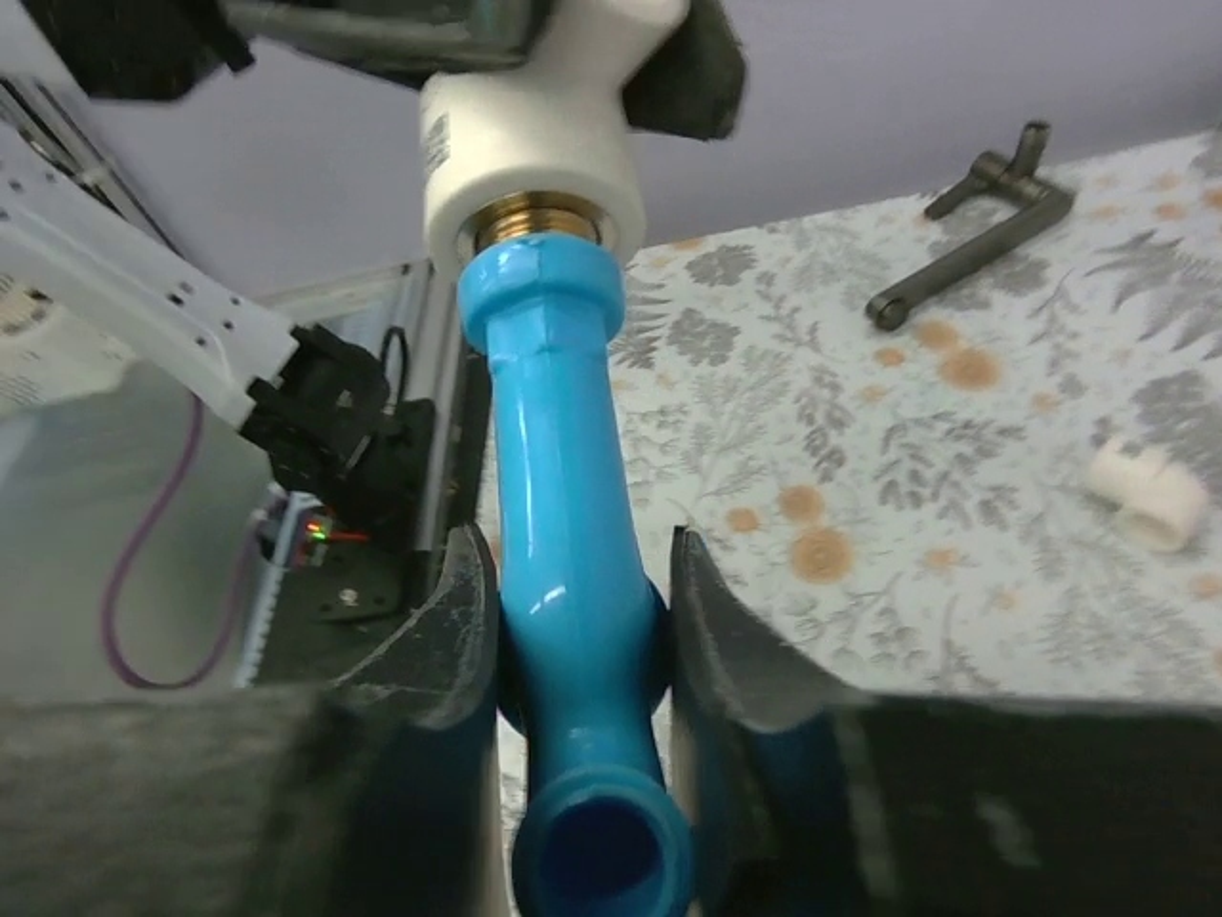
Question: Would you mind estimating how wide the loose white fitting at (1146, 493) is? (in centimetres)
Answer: About 4.3 cm

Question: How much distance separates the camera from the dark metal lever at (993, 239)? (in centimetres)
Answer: About 56.4 cm

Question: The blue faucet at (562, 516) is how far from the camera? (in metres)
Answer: About 0.106 m

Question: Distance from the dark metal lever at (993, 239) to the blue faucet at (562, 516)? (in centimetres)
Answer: About 57.5 cm

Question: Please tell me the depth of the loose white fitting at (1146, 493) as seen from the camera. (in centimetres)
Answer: About 39.9 cm

